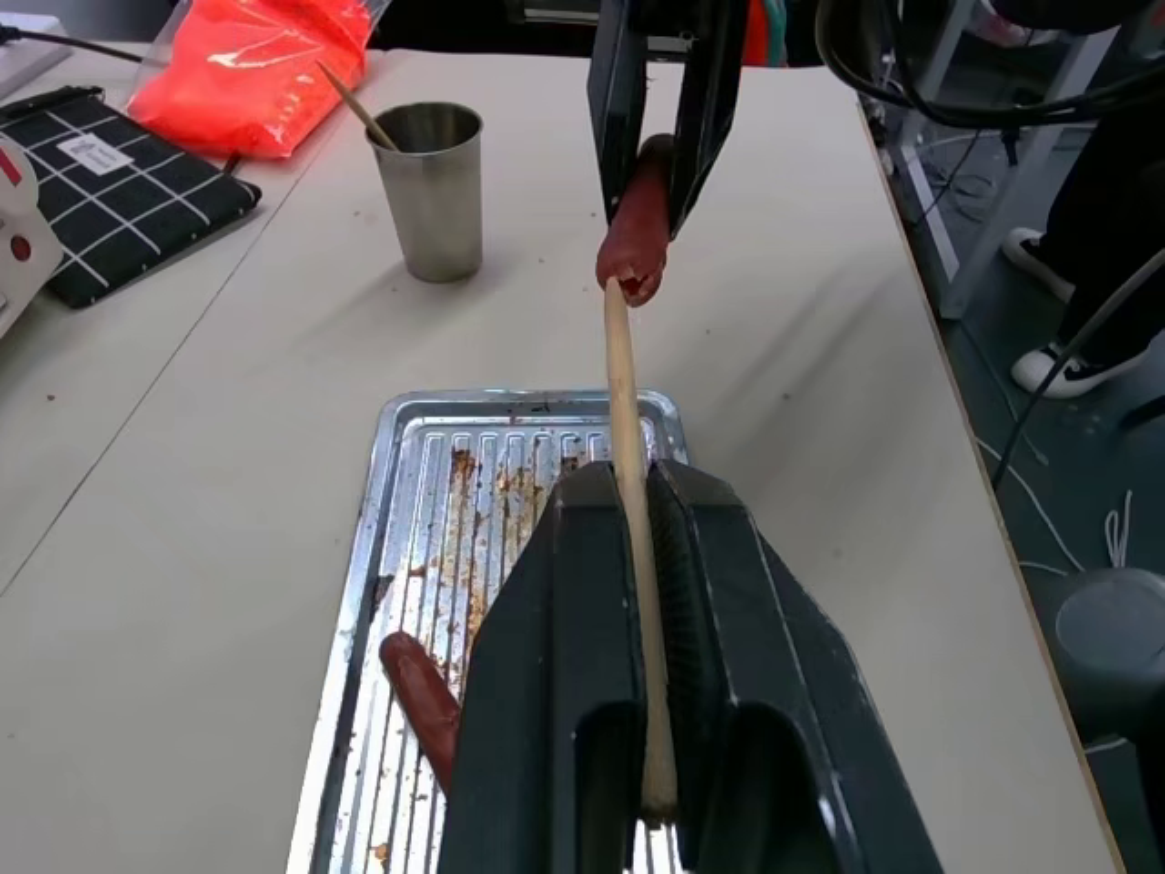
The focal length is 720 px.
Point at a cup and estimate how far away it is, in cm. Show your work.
Pixel: (432, 192)
Endpoints: (424, 102), (424, 279)
Size in the image = 279 − 102 = 177 px
True size ≈ 9.6 cm
Distance = focal length × true size ÷ size in the image = 720 × 9.6 ÷ 177 = 39.1 cm
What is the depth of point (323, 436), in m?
0.336
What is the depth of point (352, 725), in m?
0.241
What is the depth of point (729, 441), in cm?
33.3
